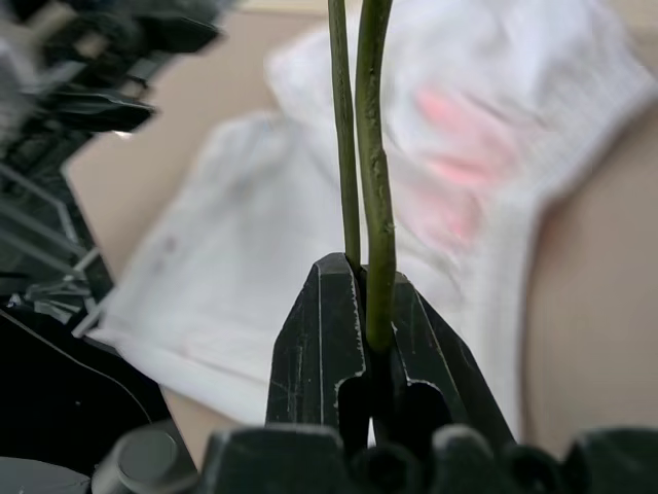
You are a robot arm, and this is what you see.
How far is the spot at (179, 339) from me, looking through this camera? Round it.
12 in.
How far away from the viewer does the spot at (423, 306) sit? Round it.
3 in.
Which object lies further away from the lens, the spot at (532, 222) or the spot at (144, 246)?
The spot at (144, 246).
